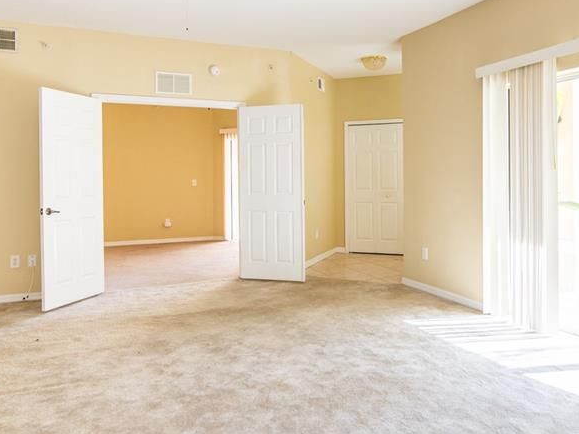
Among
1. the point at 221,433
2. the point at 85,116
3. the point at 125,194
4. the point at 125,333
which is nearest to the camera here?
the point at 221,433

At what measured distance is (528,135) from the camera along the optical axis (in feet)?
12.2

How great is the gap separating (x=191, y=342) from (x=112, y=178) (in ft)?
19.7

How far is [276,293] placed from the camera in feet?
17.2

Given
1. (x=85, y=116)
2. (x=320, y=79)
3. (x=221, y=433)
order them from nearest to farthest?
1. (x=221, y=433)
2. (x=85, y=116)
3. (x=320, y=79)

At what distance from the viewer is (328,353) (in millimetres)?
3473

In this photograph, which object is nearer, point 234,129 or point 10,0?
point 10,0

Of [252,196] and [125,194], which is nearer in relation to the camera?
[252,196]

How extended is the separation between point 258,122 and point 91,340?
306 centimetres

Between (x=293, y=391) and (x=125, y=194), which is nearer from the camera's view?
(x=293, y=391)

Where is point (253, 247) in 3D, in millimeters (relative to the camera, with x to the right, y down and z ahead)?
(-438, 363, 5875)

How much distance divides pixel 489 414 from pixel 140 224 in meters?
7.69

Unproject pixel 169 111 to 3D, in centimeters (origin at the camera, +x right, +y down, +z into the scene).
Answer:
(-234, -209, 904)

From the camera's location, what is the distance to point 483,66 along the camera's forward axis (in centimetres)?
411

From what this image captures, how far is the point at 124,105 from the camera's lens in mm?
8955

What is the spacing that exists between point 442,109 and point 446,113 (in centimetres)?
8

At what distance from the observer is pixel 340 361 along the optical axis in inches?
131

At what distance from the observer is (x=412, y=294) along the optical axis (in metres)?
5.07

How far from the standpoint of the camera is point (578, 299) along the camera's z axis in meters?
3.77

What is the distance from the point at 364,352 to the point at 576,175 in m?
2.23

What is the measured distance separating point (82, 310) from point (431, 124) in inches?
160

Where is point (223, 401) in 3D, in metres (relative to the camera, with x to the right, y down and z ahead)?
(-0.38, 1.06, 2.81)

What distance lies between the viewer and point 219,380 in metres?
3.08
